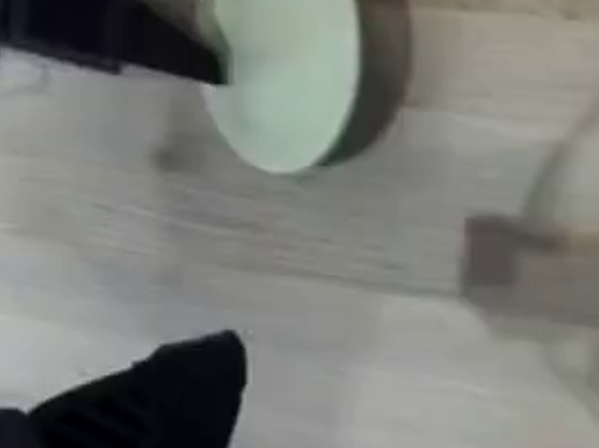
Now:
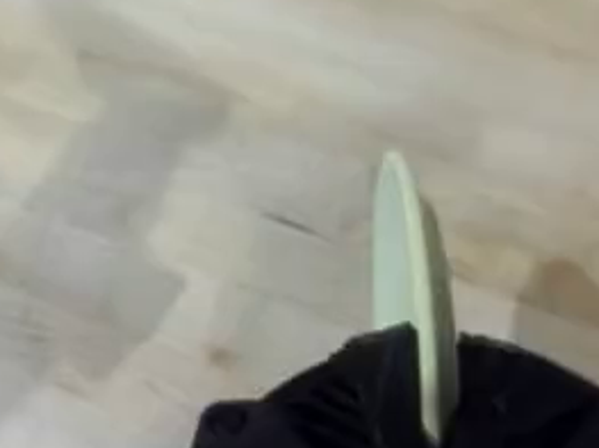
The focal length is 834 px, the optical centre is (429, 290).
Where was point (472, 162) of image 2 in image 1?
out of view
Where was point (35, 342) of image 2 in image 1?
out of view
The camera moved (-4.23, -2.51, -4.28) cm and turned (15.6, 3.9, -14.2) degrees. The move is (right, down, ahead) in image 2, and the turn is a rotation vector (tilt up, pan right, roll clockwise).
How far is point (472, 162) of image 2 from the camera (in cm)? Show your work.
In image 1: out of view, so can't triangulate
Depth by eye ≈ 45.9 cm
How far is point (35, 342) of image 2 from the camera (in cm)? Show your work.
In image 1: out of view, so can't triangulate
Depth by eye ≈ 49.1 cm
